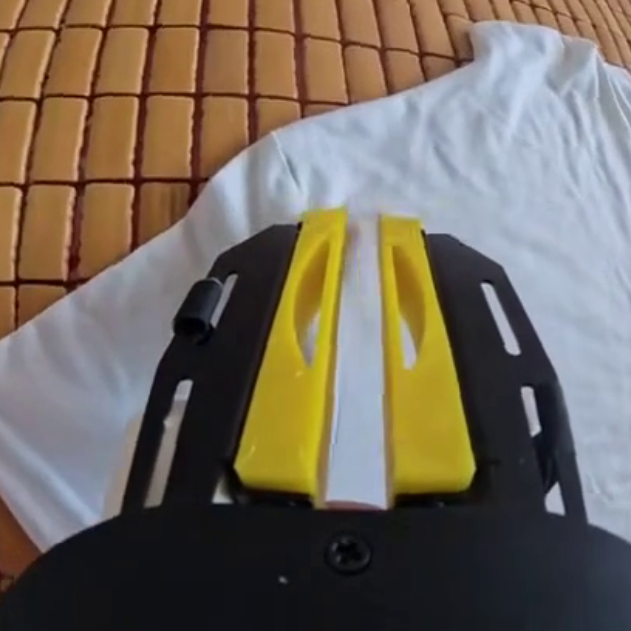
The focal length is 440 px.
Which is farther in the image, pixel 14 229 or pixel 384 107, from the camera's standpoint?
pixel 384 107

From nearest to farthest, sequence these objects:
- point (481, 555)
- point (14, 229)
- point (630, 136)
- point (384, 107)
point (481, 555) → point (14, 229) → point (384, 107) → point (630, 136)

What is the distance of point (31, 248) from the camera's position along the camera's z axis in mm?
152

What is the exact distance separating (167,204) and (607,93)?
0.977ft

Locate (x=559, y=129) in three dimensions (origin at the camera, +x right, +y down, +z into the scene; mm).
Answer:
(150, -109, 222)

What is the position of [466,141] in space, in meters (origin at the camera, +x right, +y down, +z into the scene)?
(0.077, -0.087, 0.201)

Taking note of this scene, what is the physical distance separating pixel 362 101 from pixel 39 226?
6.16 inches

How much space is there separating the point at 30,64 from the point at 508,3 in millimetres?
304

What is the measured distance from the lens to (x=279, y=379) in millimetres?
80

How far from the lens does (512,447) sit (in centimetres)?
6.7

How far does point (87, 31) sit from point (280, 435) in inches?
7.86

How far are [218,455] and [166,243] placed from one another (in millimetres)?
112

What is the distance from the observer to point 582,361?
0.213 m

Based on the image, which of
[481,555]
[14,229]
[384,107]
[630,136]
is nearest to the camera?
[481,555]

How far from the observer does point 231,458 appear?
70mm

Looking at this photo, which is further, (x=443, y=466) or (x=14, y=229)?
(x=14, y=229)

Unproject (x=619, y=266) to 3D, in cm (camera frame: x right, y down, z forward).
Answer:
(18.8, -2.2, 22.9)

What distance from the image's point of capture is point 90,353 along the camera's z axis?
0.503ft

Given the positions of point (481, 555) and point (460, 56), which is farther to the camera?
point (460, 56)

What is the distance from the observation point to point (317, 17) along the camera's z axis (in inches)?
7.51

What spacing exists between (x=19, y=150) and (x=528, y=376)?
0.644 feet

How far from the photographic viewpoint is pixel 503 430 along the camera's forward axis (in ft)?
0.227

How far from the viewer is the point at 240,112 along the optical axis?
0.578 ft
